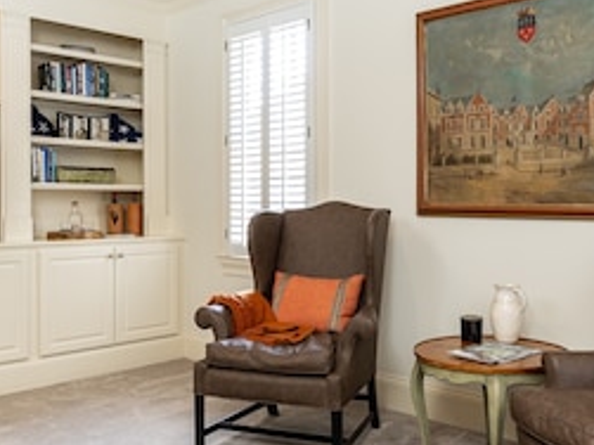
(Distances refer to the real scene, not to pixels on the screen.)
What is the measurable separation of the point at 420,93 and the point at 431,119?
159 millimetres

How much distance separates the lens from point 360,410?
383cm

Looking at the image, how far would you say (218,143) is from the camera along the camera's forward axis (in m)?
4.94

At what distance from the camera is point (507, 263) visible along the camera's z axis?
10.9 ft

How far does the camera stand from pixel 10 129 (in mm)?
4595

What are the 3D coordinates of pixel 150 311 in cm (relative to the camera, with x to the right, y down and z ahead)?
(-105, 64, 515)

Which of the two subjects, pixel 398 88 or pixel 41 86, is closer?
pixel 398 88

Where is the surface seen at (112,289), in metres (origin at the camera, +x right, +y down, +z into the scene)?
(-1.27, 0.46, 4.94)

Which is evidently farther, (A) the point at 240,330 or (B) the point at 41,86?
(B) the point at 41,86

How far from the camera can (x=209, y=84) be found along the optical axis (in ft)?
16.4

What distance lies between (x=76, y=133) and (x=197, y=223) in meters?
1.05

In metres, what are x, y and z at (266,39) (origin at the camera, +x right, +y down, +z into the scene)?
(-0.19, -1.20, 4.54)

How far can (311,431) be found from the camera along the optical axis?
3.53 meters

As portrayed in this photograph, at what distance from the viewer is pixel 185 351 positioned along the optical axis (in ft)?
17.5

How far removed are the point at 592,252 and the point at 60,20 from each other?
377cm

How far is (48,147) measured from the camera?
496cm

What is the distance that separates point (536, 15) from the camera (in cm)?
314

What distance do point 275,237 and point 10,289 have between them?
1801 mm

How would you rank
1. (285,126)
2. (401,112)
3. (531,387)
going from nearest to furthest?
(531,387) → (401,112) → (285,126)

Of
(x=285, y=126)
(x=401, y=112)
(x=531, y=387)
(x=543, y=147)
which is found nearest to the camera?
(x=531, y=387)

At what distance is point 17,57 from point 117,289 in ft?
5.50

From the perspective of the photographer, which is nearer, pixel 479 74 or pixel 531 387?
pixel 531 387

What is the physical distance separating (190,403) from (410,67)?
2284 millimetres
